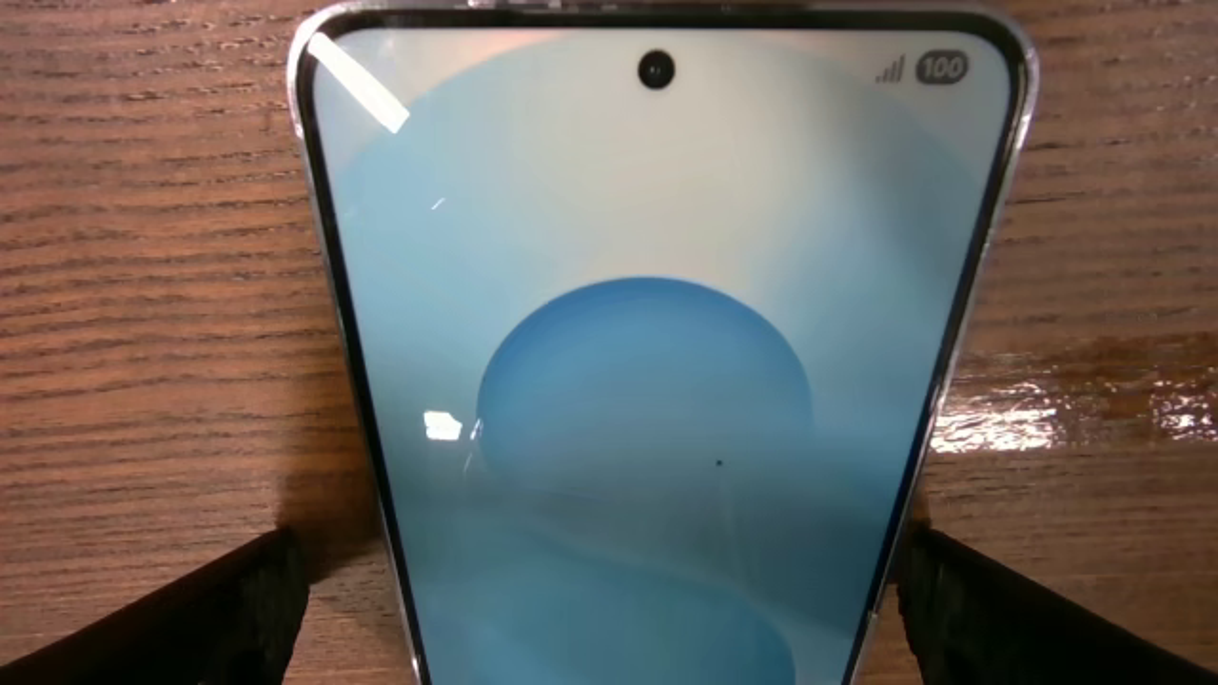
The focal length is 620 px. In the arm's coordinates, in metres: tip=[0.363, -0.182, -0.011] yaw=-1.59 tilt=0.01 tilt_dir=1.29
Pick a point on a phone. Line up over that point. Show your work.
Phone: at (657, 200)
Going straight down, the gripper lands at: (604, 562)
Error right in the picture: about 0.006 m
Error up in the picture: about 0.056 m
Picture right, in the arm's axes = (cos(yaw), sin(yaw)) = (cos(-1.59), sin(-1.59)) = (-0.019, -1.000)
Picture up, in the arm's axes = (-sin(yaw), cos(yaw)) = (1.000, -0.019)
Move = error right * picture right + error up * picture up = 0.006 * (-0.019, -1.000) + 0.056 * (1.000, -0.019) = (0.056, -0.007) m
Goal = tip + move = (0.363, -0.182) + (0.056, -0.007) = (0.419, -0.189) m
Length of the move = sqrt(0.056^2 + (-0.007)^2) = 0.056 m
Lined up before moving (within 0.02 m)? 0.056 >= 0.02, so no
